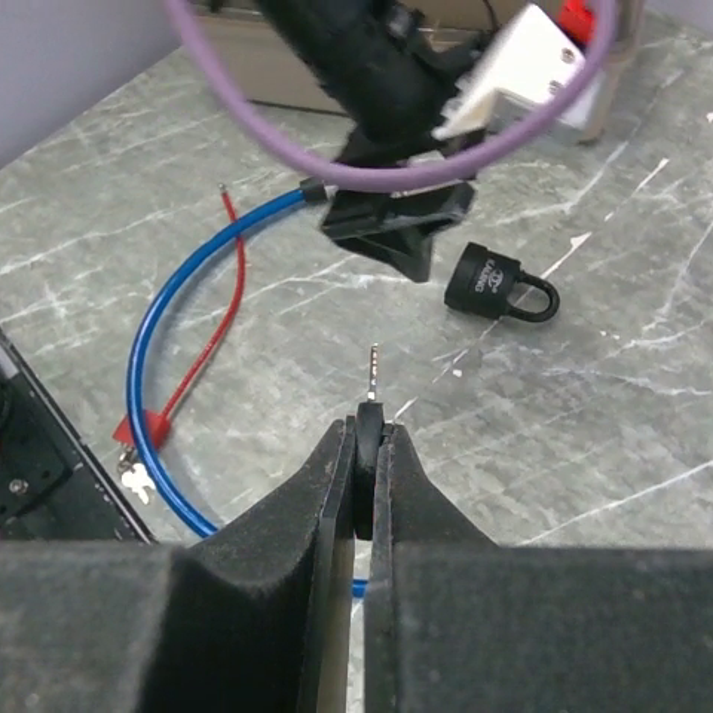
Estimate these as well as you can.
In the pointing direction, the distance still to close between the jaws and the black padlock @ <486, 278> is 301 millimeters.
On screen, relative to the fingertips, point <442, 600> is lower.
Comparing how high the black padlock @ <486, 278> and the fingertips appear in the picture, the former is higher.
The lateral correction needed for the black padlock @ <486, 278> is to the right.
